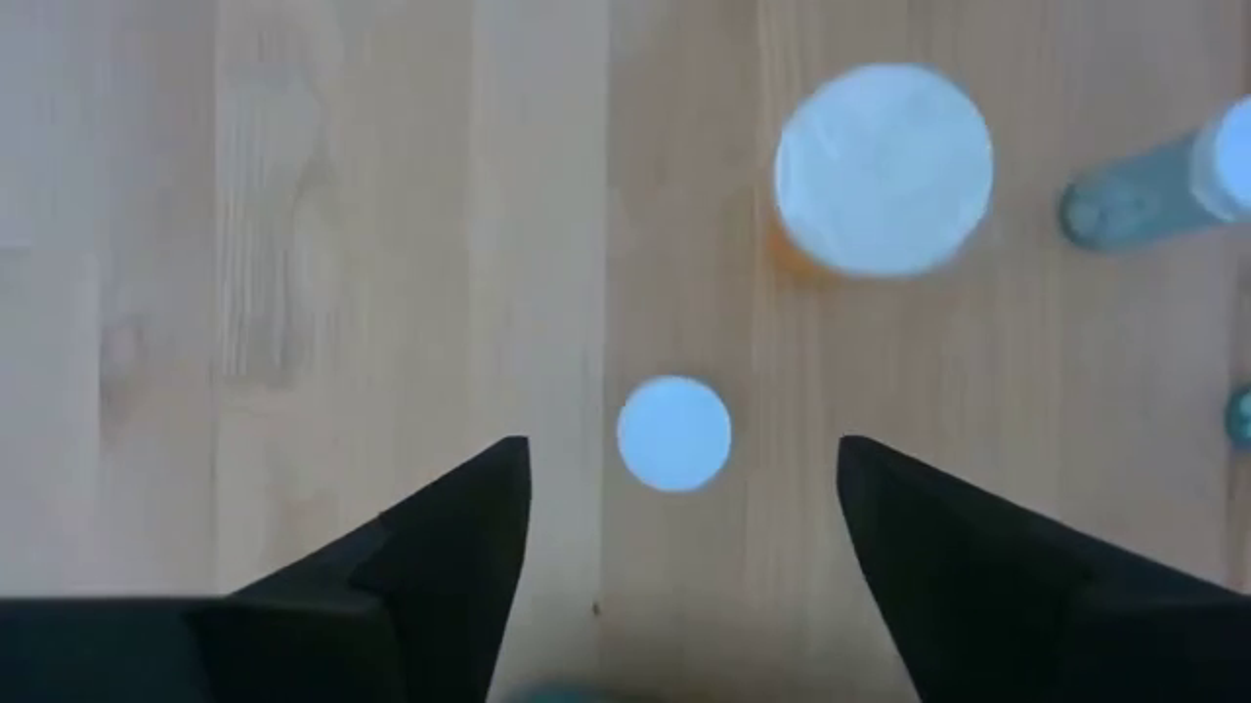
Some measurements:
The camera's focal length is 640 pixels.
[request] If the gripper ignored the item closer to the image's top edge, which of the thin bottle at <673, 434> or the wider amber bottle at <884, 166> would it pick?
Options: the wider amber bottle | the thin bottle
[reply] the thin bottle
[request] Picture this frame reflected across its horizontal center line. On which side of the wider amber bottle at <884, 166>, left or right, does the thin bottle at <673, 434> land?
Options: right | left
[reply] left
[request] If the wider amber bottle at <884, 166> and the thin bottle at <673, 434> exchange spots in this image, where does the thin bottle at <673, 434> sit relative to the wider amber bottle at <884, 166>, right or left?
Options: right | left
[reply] right
